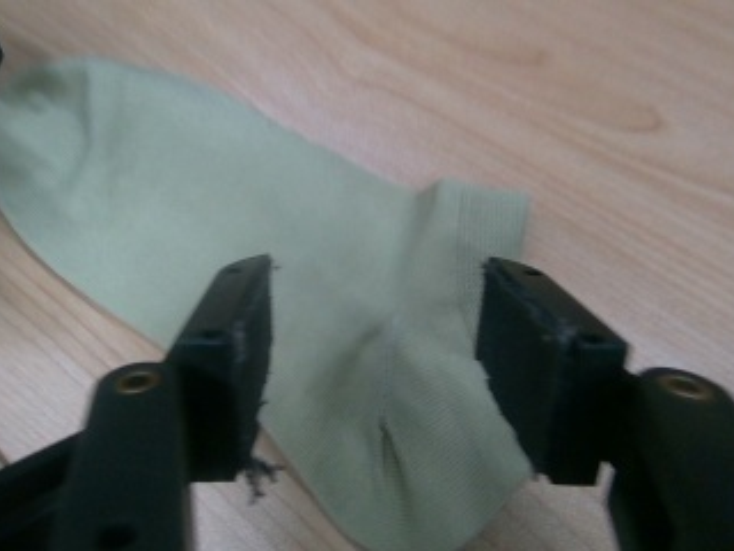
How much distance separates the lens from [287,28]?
0.17 meters

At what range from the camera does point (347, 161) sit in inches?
6.18

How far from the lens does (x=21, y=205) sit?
14.6 cm

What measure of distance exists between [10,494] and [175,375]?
24 mm

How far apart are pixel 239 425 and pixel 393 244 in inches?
3.39

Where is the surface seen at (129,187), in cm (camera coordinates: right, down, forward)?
(-7.4, -2.8, 15.0)

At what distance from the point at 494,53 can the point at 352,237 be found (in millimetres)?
85

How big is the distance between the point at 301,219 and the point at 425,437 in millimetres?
71

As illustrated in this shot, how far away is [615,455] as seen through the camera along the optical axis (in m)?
0.07

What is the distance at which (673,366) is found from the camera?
14.2 cm

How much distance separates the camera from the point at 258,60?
0.17 m

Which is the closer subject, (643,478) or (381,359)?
(643,478)

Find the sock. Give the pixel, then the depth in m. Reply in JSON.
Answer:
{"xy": [186, 216], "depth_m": 0.148}

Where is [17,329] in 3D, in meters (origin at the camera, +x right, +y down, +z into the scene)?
(-0.099, 0.015, 0.133)

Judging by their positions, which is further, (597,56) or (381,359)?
(597,56)

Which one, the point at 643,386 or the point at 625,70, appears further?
the point at 625,70

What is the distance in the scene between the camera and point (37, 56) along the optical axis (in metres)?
0.17

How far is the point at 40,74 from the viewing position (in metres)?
0.16
